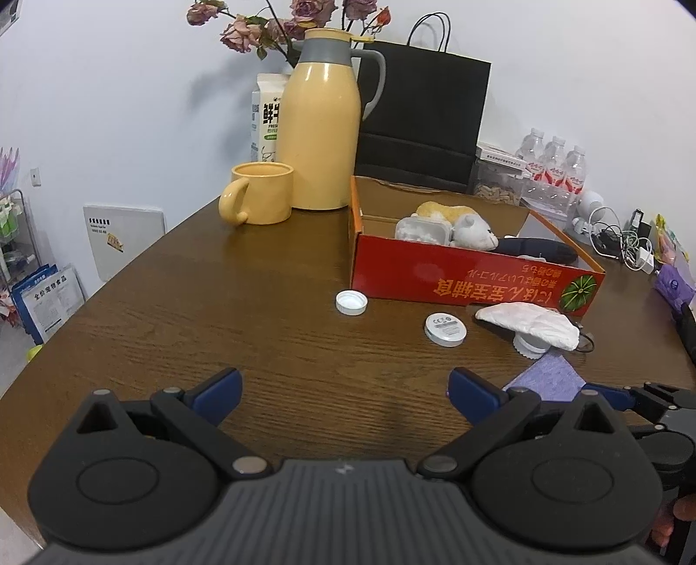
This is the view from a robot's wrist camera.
- depth reading for the point at <538, 215>: 471 millimeters
- distance between the pouch at <548, 381> and the yellow jug at <322, 130>: 445 millimeters
- depth at the yellow jug at <322, 130>: 452 millimeters
- the point at <545, 112> camera range: 565 millimeters
- Euclidean distance the point at <533, 287> to the point at <184, 330>: 360 millimeters
